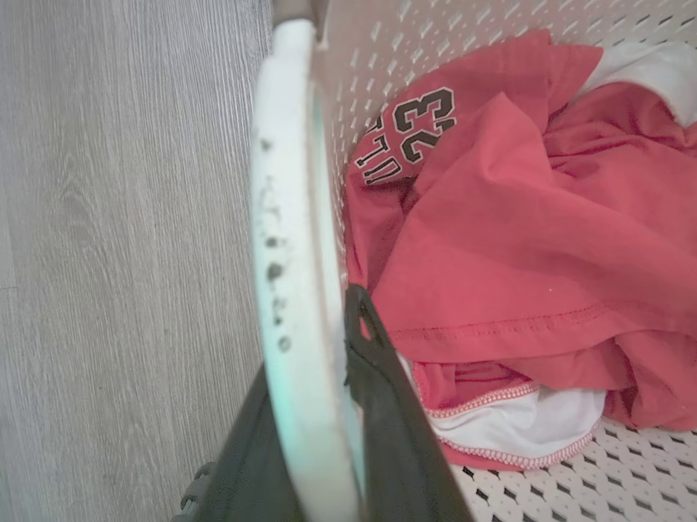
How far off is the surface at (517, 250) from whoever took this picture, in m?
0.139 m.
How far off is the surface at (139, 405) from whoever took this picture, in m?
0.356 m.
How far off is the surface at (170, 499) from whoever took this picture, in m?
0.359 m.
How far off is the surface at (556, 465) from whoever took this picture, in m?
0.166 m.
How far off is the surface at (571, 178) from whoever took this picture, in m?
0.162 m.
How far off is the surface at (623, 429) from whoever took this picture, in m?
0.177 m.
